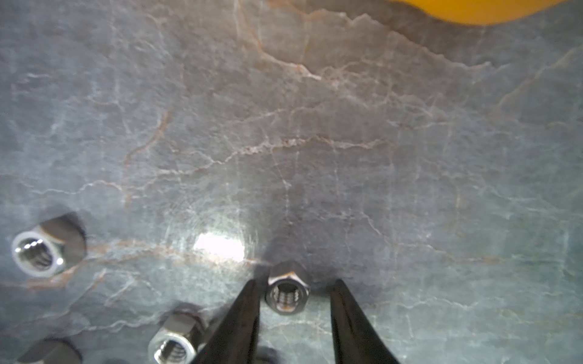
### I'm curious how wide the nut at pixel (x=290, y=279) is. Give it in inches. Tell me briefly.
0.7 inches, roughly.

